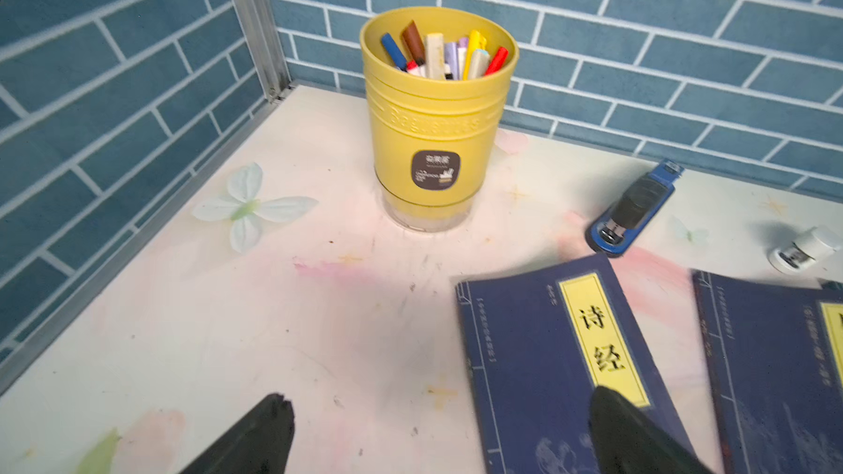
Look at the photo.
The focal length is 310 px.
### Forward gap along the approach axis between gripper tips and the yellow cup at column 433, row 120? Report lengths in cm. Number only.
15.8

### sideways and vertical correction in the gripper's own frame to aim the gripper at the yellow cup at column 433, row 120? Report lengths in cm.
0.5 to the left, 4.5 up

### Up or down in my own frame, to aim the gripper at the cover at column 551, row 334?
down

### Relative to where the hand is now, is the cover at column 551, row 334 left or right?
right

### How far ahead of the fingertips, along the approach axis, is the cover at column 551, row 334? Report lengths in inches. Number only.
4.7

